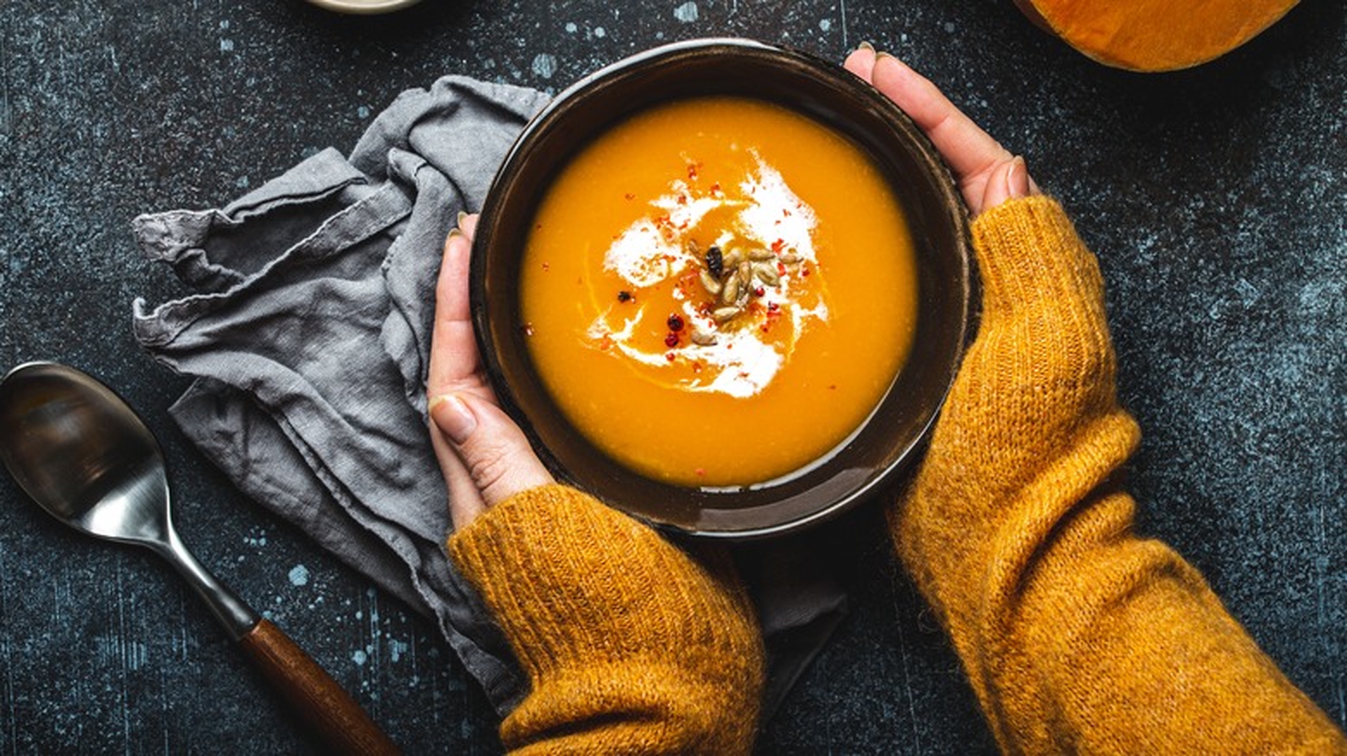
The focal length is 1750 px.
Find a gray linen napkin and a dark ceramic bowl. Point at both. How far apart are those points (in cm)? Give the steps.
Gray linen napkin: pixel (361, 361), depth ≈ 61.4 cm
Dark ceramic bowl: pixel (821, 106), depth ≈ 56.6 cm
Gap across the image ≈ 17.7 cm
Depth gap = 61.4 - 56.6 = 4.8 cm
Distance = sqrt(gap across the image^2 + depth gap^2) = sqrt(17.7^2 + 4.8^2) = 18.3 cm
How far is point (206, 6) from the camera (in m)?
0.63
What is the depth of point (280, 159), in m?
0.64
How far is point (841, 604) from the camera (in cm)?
62.6
